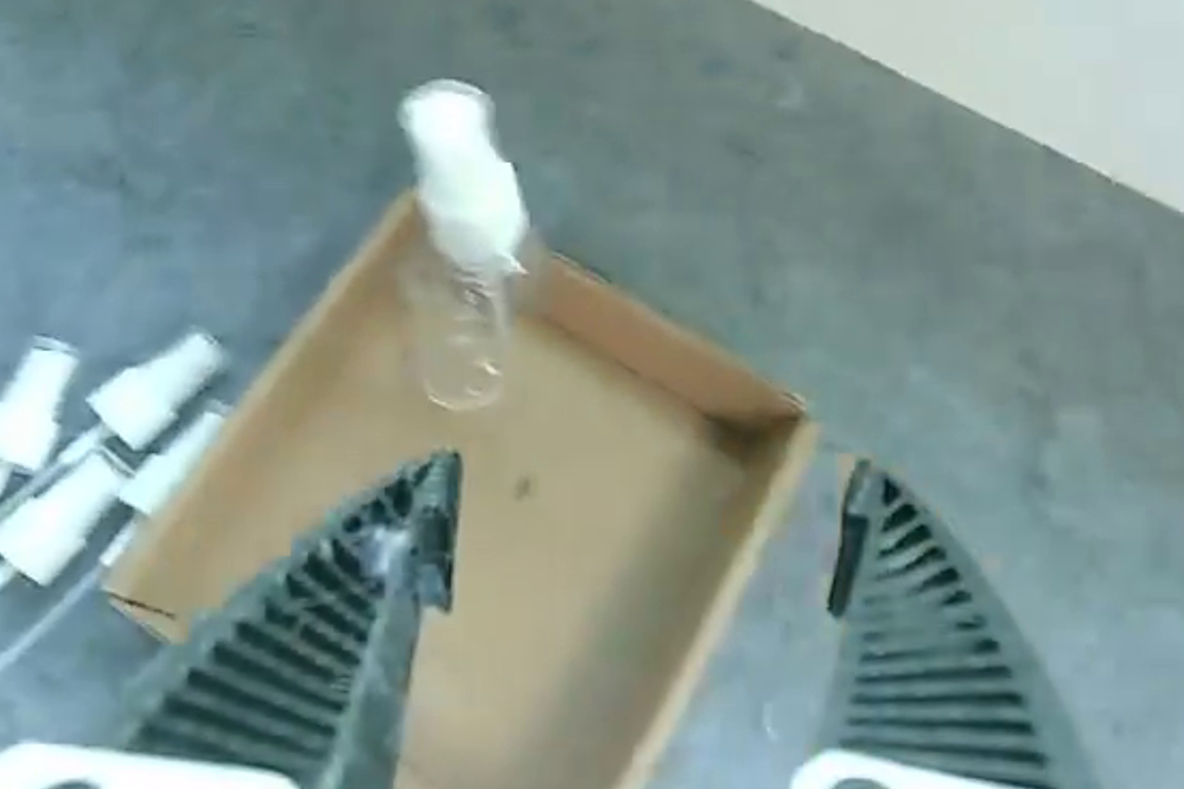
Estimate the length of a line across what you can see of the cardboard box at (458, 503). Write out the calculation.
True size ≈ 15.1 cm
Edge pixels: (267, 370), (700, 672)
Size in pixels = √((700 − 267)² + (672 − 370)²) = 528 px
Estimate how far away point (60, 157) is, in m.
0.35
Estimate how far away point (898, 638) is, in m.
0.09
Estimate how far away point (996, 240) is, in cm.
37.5
